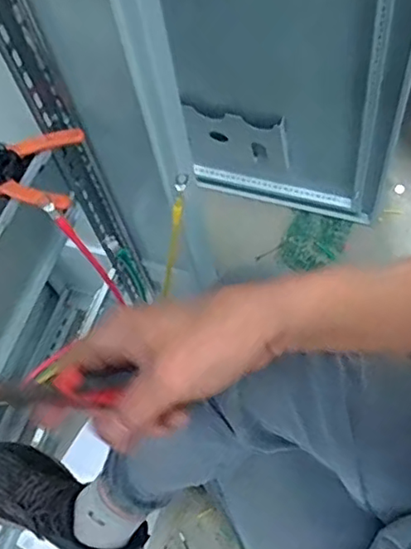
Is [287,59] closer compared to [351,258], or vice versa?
[287,59]

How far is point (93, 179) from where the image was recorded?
85.3cm

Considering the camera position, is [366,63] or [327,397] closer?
[327,397]

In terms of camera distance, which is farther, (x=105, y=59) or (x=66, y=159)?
(x=66, y=159)

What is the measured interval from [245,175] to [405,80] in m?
0.51

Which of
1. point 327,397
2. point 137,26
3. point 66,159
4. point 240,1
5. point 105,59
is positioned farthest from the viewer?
point 240,1

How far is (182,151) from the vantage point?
2.326 ft

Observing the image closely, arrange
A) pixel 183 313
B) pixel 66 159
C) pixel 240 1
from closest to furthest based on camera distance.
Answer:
1. pixel 183 313
2. pixel 66 159
3. pixel 240 1

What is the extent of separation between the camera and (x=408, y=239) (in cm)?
130.2

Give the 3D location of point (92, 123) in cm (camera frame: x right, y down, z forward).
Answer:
(-13.9, -18.8, 77.4)

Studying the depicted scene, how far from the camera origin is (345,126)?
3.320 ft

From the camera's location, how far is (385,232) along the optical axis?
4.284 feet

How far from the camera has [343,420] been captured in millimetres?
482

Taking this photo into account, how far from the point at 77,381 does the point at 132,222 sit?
0.63 meters

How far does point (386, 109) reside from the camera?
0.91m

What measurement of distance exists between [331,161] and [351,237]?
0.25 metres

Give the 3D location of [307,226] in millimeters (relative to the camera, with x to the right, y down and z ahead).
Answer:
(240, -111, 1366)

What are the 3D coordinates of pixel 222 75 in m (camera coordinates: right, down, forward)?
(0.034, -0.351, 1.074)

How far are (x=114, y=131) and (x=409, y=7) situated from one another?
385 millimetres

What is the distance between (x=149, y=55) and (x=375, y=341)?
365 mm

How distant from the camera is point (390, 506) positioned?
511 millimetres

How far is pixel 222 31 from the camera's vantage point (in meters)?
0.99

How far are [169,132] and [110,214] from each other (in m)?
0.29
